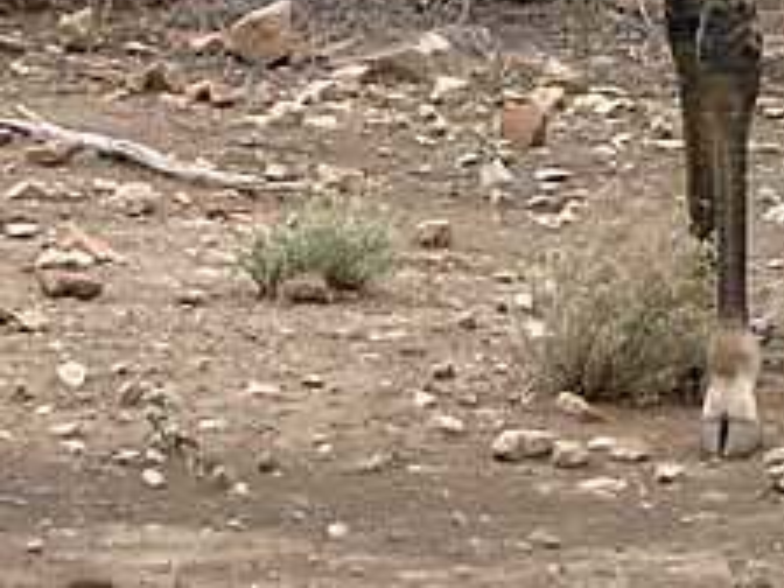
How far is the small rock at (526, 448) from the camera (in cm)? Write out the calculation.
Edge pixels: (490, 445), (554, 445)
Real size ≈ 10.9 cm
Apparent size = 554 − 490 = 64 px
Focal length ≈ 7040 px
Distance = focal length × real size ÷ apparent size = 7040 × 10.9 ÷ 64 = 1199.0 cm
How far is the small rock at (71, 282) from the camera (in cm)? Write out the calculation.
Edge pixels: (39, 282), (102, 287)
Real size ≈ 12.6 cm
Apparent size = √((102 − 39)² + (287 − 282)²) = 63 px
Distance = focal length × real size ÷ apparent size = 7040 × 12.6 ÷ 63 = 1408.0 cm
